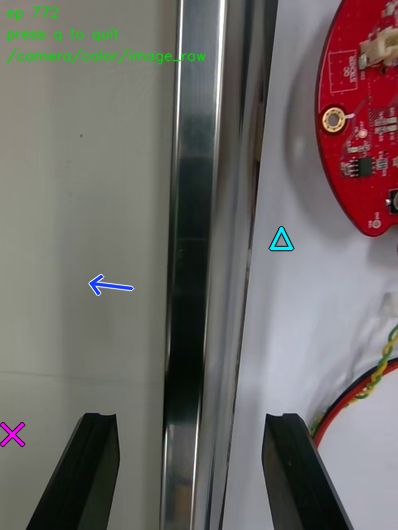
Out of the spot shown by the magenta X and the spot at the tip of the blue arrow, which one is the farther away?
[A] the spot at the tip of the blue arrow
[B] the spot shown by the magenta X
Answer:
B
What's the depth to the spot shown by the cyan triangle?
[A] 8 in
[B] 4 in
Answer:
B
